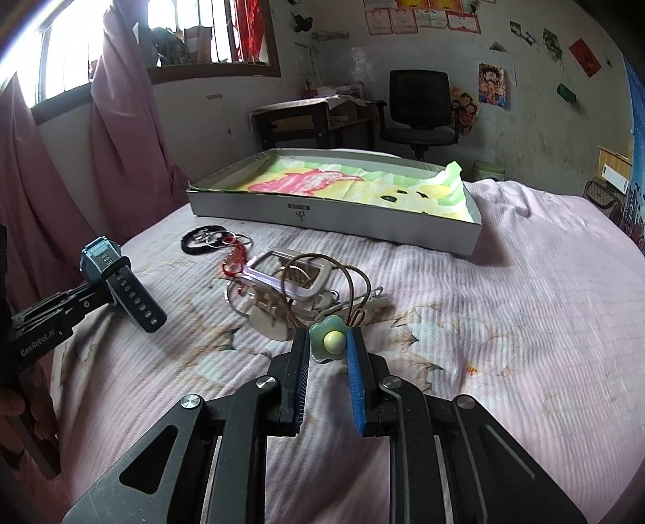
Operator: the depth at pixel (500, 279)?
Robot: 0.191 meters
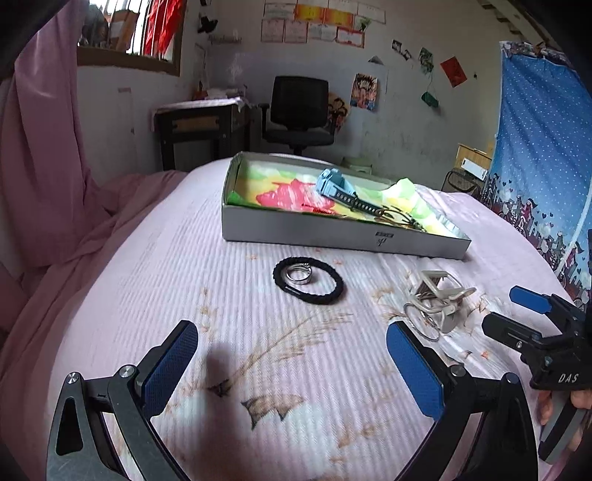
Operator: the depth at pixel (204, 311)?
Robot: 0.141 meters
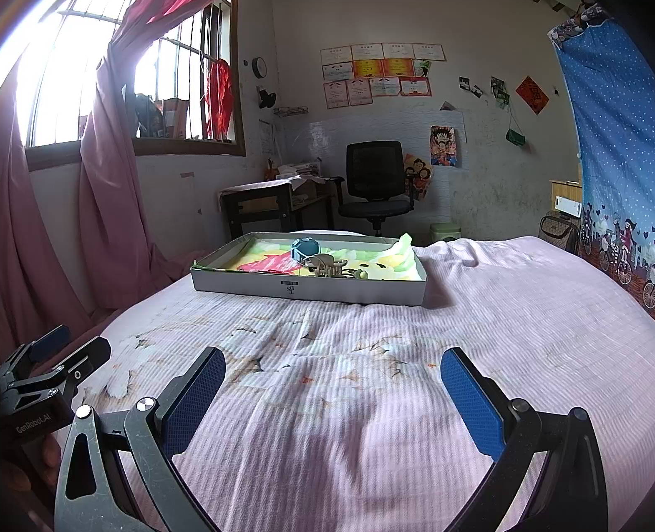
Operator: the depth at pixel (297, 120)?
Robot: 2.080 meters
